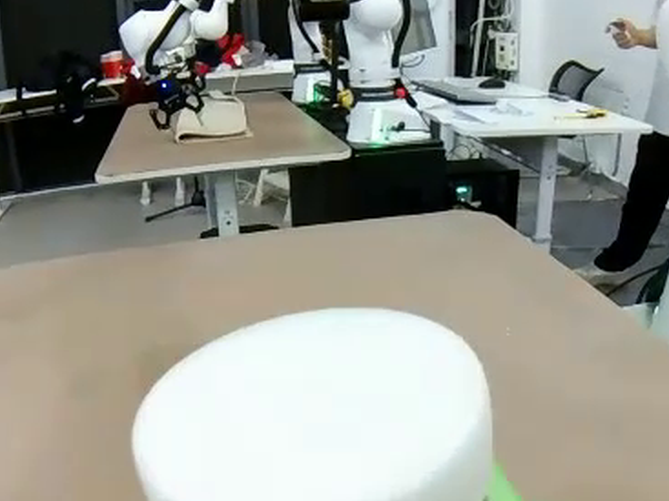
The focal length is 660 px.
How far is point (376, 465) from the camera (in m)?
0.097
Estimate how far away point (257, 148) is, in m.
1.556
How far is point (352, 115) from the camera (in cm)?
167.1
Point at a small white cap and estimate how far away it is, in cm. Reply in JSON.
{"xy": [314, 449], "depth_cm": 10.2}
